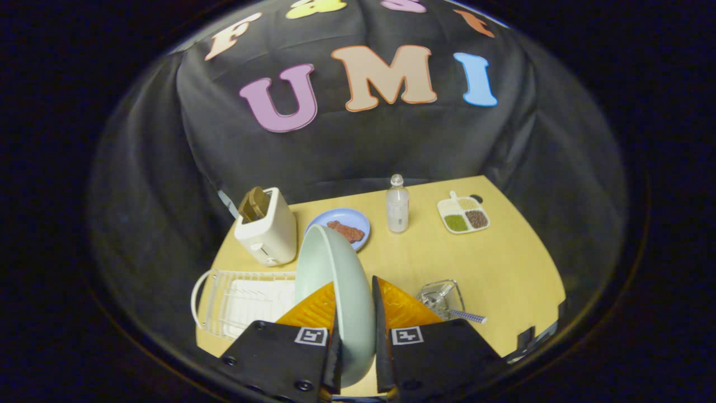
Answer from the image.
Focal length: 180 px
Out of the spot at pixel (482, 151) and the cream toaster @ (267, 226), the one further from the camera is the spot at pixel (482, 151).
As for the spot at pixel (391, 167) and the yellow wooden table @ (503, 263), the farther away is the spot at pixel (391, 167).
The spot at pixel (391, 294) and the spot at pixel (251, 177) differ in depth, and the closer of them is the spot at pixel (391, 294).
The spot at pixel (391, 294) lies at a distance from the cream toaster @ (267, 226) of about 39 centimetres.
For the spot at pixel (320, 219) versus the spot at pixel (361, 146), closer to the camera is the spot at pixel (320, 219).
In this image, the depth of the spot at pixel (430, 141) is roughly 66 centimetres.
